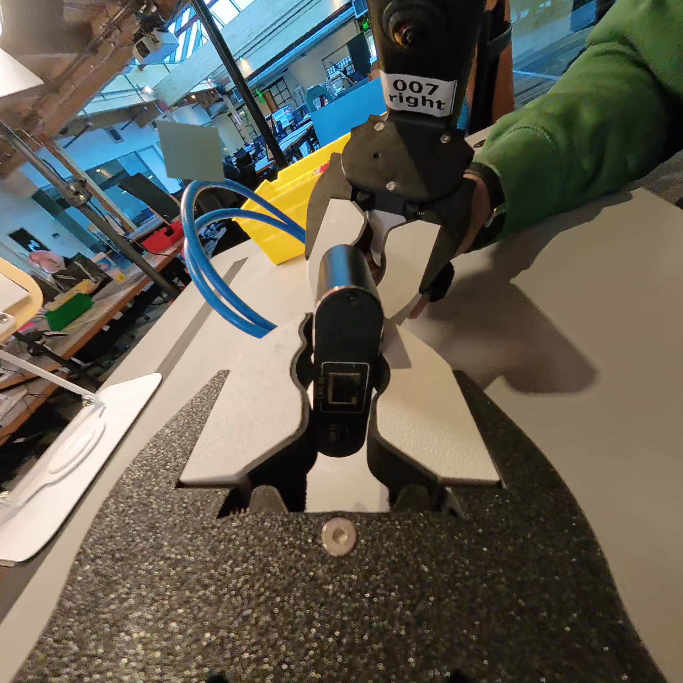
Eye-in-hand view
(1) Is the distance from the camera to the point at (x=59, y=41) smaller than the distance from the camera to the point at (x=485, y=245)?
a. No
b. Yes
Solution: a. No
(2) Is the distance from the camera to the point at (x=348, y=252) smaller than the distance from the camera to the point at (x=67, y=5)?
a. No
b. Yes
Solution: b. Yes
(3) Is the distance from the camera to the point at (x=270, y=10) smaller than the distance from the camera to the point at (x=120, y=19)?
a. No
b. Yes
Solution: a. No
(4) What's the camera depth reading for the point at (x=635, y=535)?
a. 0.25 m
b. 0.12 m
Solution: b. 0.12 m
